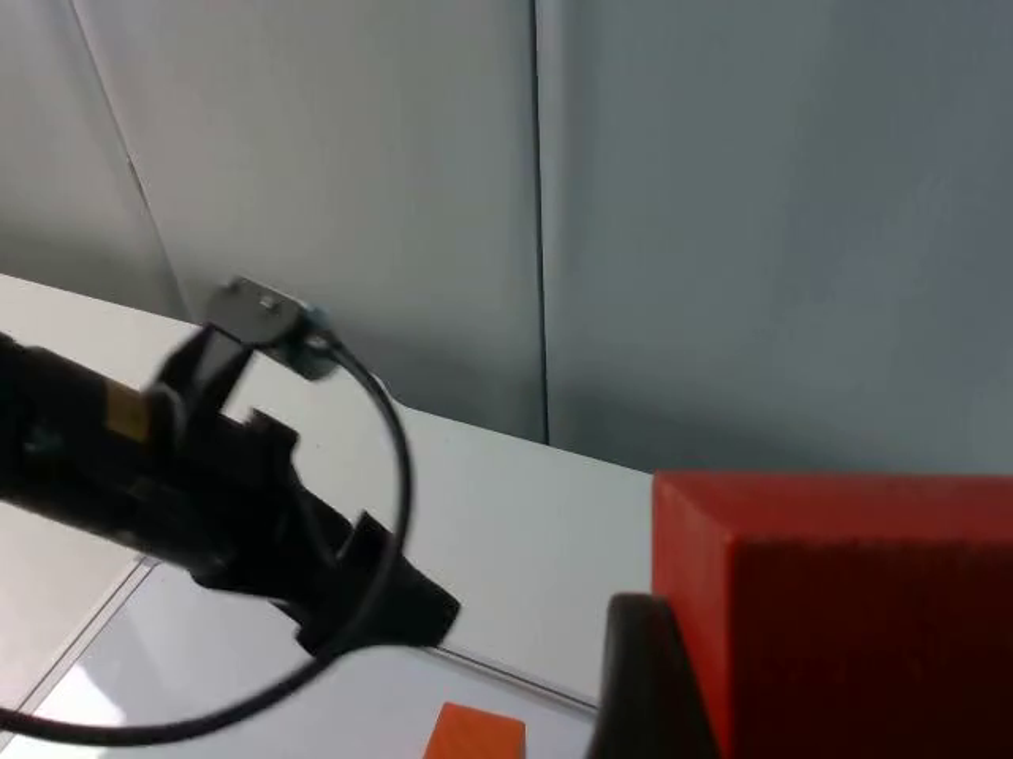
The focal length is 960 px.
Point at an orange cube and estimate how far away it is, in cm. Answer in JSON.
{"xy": [477, 736], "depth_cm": 54.1}
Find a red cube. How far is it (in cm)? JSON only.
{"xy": [839, 607], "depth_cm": 8.3}
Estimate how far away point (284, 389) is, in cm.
84.4
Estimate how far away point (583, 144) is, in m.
0.644
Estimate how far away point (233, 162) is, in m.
0.801
